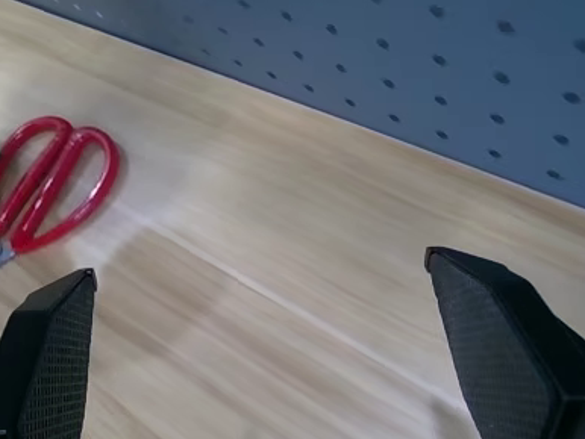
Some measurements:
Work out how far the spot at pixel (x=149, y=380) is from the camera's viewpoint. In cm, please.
It's roughly 27.1 centimetres from the lens.

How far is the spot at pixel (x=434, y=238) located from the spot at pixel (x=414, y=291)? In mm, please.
About 27 millimetres apart.

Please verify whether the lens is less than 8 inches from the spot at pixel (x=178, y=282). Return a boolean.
false

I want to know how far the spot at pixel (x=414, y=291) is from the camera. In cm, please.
The camera is 26.4 centimetres from the spot at pixel (x=414, y=291).

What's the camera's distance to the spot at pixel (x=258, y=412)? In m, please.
Maybe 0.253 metres.

